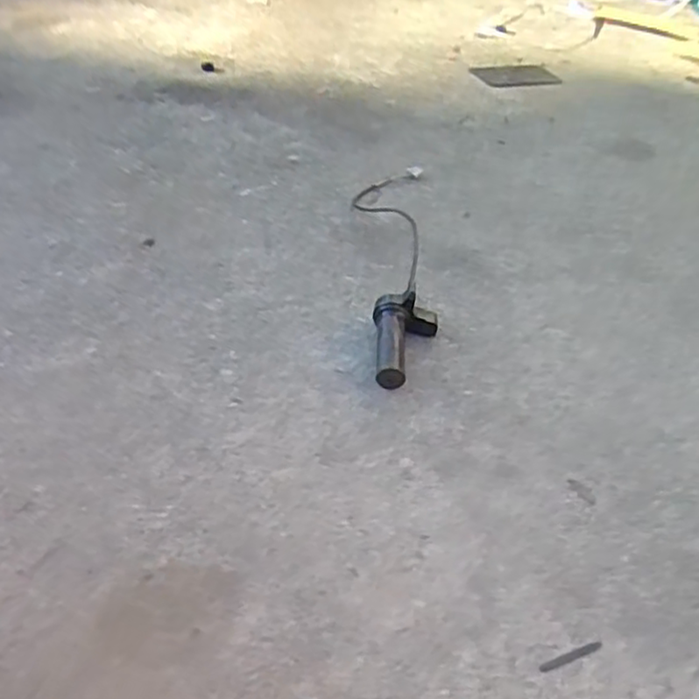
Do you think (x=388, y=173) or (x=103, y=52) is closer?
(x=388, y=173)

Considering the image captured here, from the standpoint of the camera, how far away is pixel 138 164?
1.124m

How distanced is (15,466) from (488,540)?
46.6cm

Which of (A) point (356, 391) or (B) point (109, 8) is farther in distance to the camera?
(B) point (109, 8)

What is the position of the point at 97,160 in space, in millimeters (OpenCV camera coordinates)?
(-400, -300, 1127)

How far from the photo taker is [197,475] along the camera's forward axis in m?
0.705

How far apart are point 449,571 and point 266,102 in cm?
92.5

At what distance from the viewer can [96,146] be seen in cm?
114.8

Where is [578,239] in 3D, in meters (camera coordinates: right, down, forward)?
(0.344, -0.165, 1.065)

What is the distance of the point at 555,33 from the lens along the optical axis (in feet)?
5.453

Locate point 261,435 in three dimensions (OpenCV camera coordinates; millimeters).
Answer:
(-93, 91, 749)

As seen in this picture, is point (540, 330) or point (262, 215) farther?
point (262, 215)

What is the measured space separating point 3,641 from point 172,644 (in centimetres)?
13.4

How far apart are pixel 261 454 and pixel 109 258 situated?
38.7cm

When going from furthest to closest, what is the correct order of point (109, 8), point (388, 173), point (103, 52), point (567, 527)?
point (109, 8), point (103, 52), point (388, 173), point (567, 527)

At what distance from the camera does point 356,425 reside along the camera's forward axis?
0.766 m

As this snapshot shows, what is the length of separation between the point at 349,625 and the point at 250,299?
445mm

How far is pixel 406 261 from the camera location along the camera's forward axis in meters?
0.973

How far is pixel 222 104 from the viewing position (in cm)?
126.4

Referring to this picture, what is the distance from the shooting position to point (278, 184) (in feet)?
3.624

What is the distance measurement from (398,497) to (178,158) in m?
0.715

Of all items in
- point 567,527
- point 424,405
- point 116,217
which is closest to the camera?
point 567,527

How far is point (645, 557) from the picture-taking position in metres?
0.670
